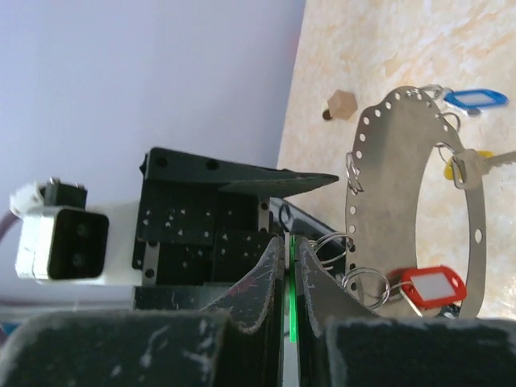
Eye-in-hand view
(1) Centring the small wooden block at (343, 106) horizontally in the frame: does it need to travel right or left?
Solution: left
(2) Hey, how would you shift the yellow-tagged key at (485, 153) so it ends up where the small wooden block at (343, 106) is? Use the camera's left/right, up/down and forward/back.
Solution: left 11.0 centimeters / up 9.1 centimeters / forward 18.8 centimeters
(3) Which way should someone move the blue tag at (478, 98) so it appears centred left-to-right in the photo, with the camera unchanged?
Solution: left
